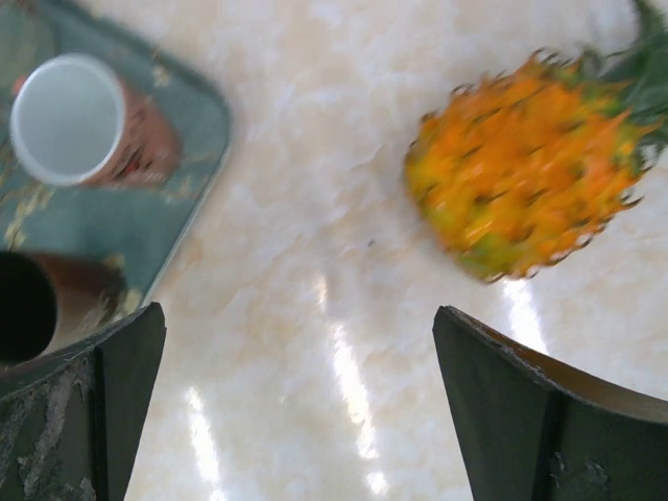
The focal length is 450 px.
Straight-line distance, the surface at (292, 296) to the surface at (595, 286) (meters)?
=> 0.190 metres.
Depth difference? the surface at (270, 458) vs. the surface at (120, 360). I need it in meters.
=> 0.203 metres.
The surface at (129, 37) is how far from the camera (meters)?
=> 0.314 metres.
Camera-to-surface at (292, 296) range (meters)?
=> 0.311 metres.
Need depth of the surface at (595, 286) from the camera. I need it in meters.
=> 0.281 metres.
